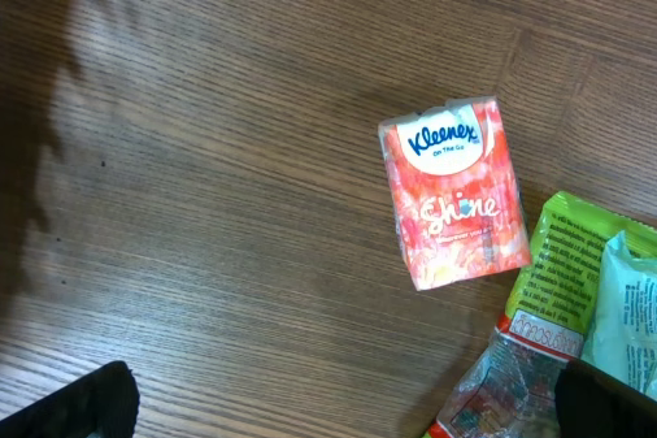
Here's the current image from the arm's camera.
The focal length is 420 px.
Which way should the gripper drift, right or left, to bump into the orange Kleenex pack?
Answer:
right
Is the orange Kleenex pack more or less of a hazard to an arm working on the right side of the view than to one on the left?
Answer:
more
